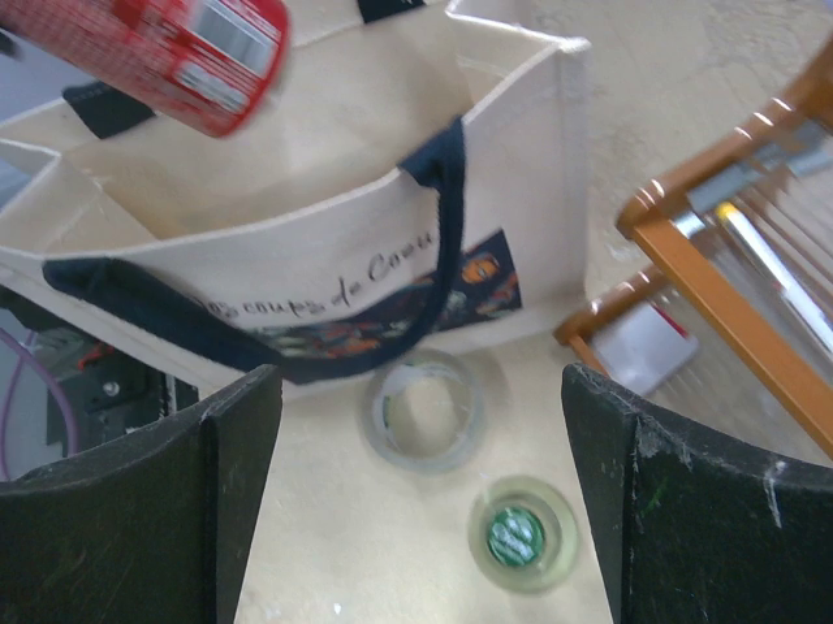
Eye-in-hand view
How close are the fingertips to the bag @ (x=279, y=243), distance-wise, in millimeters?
It measures 109 millimeters.
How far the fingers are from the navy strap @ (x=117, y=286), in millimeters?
roughly 185 millimeters
